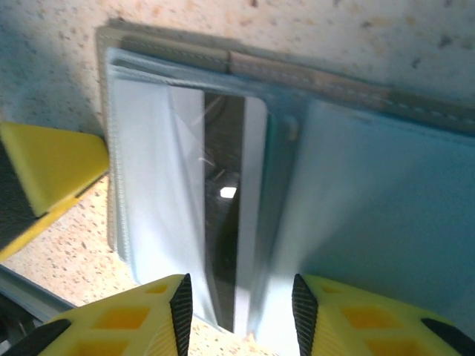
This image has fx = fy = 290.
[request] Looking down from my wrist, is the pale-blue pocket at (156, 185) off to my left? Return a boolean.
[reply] True
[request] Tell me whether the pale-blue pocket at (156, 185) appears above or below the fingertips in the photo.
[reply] Above
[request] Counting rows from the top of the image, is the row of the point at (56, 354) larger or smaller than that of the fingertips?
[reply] Larger
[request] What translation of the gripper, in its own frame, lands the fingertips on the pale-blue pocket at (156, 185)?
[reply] Left: 3.2 cm, up: 2.3 cm and forward: 2.7 cm
